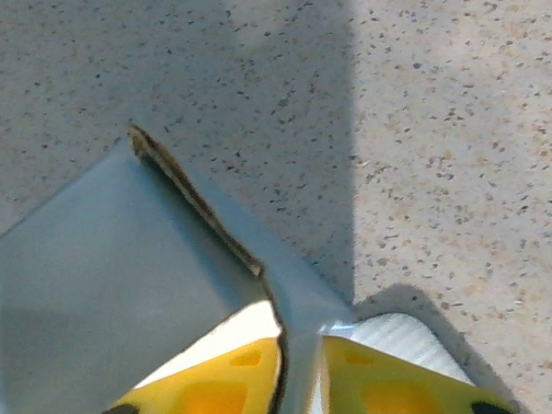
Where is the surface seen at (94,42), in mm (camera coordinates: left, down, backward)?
(98, -89, -234)

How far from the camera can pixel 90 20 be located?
0.238 meters

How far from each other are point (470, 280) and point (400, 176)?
0.050 m

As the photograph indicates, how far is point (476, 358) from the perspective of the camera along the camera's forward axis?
0.158 meters

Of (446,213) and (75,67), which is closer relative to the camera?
(446,213)

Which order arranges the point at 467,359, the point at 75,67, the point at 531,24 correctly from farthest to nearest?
the point at 75,67, the point at 531,24, the point at 467,359

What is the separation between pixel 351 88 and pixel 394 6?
0.047m

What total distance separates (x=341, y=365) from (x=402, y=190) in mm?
117

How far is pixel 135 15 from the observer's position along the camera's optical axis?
0.761 feet

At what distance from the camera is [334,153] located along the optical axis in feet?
0.620

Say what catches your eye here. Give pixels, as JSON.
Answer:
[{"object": "box", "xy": [95, 295]}]

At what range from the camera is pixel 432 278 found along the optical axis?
0.168 meters

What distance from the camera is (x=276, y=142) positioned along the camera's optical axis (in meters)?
0.196

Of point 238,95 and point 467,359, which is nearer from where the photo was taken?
point 467,359

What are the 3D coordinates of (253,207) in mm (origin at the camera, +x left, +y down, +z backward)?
(10, 0, -191)

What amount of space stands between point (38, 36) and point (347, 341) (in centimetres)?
24.8

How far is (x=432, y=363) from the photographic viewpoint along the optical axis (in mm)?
160

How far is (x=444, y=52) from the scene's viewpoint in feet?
0.618
